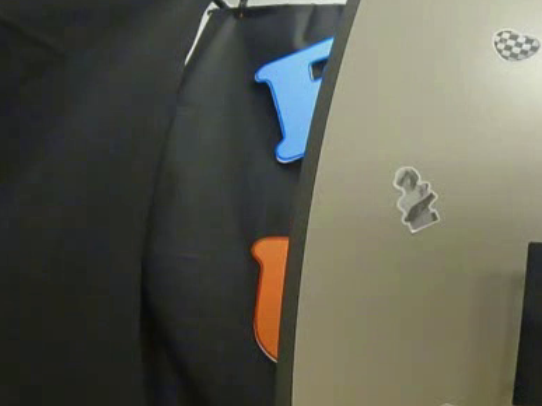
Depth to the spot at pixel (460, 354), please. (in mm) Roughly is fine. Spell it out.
Two hundred eighty-eight millimetres.

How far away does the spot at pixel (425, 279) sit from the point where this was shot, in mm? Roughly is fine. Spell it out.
Three hundred fourteen millimetres.

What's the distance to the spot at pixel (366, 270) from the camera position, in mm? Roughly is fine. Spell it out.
Three hundred forty millimetres.

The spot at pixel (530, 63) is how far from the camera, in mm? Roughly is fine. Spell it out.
Three hundred twenty millimetres.

